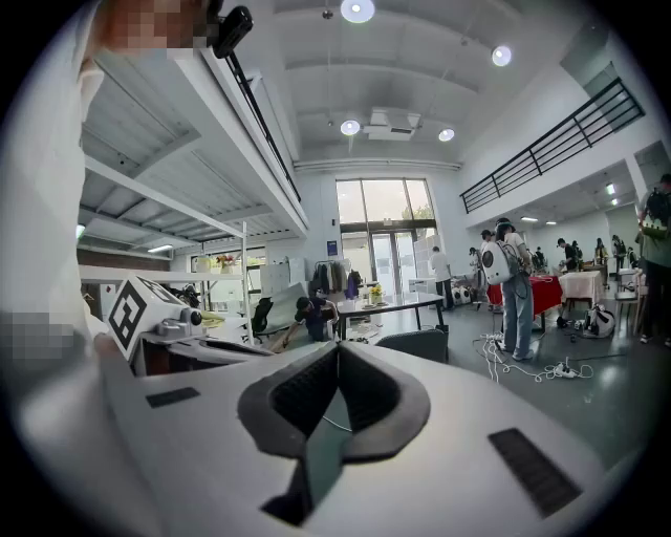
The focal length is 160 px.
From this vantage point, how far off is the spot at (371,143)? -> 4.68 meters
what depth is the table near (388,306) at -> 1.48 meters
Next, the distance between the table near (388,306) and the spot at (305,190). -> 4.75 meters
Of the two, the spot at (359,153) and the spot at (387,135), which one is farther back? -> the spot at (359,153)
the depth at the spot at (202,210)? -> 2.52 meters
how far away is the spot at (302,189) from the camera in this shot -> 4.91 meters
